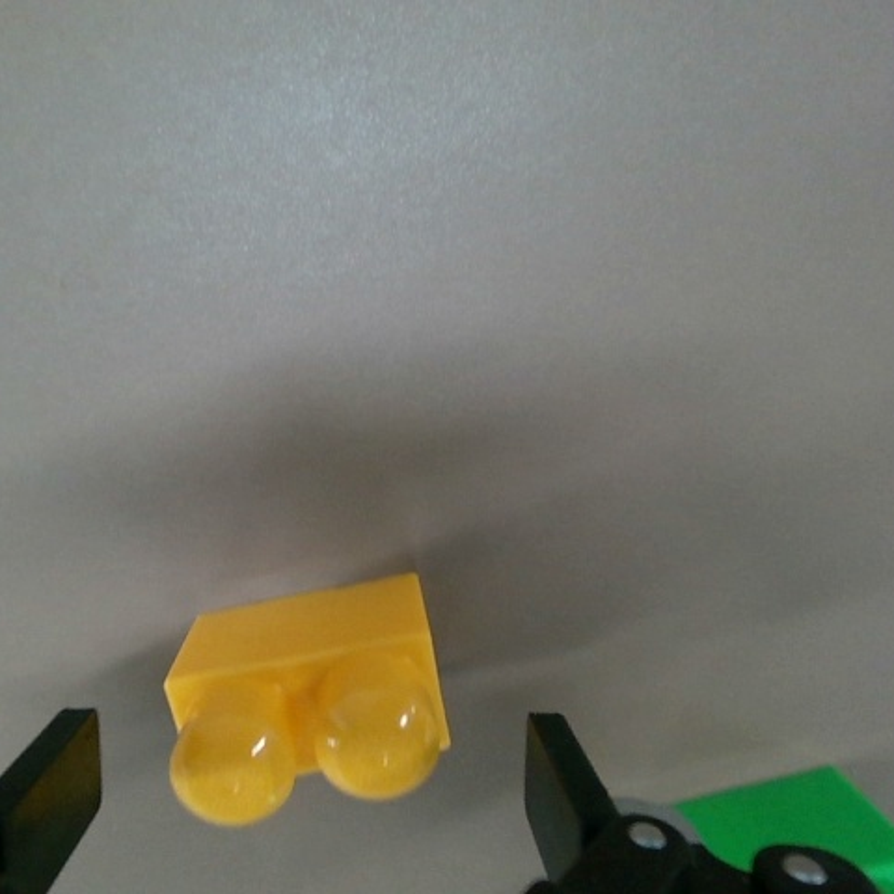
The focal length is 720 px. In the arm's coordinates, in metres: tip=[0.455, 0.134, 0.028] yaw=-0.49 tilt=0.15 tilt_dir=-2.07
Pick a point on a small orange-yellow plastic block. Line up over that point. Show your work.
Small orange-yellow plastic block: pixel (287, 688)
Where the gripper would land: (316, 728)
Offset right in the image ~ -0.005 m
Offset up in the image ~ 0.014 m
Image right, in the arm's axes = (cos(yaw), sin(yaw)) = (cos(-0.49), sin(-0.49)) = (0.882, -0.471)
Image up, in the arm's axes = (-sin(yaw), cos(yaw)) = (0.471, 0.882)
Move = offset right * image right + offset up * image up = -0.005 * (0.882, -0.471) + 0.014 * (0.471, 0.882) = (0.002, 0.015) m
New position = tip + move = (0.455, 0.134) + (0.002, 0.015) = (0.457, 0.149) m
Distance to move = sqrt(0.002**2 + 0.015**2) = 0.015 m
Already lined up (within 0.02 m)? 0.015 < 0.02, so yes
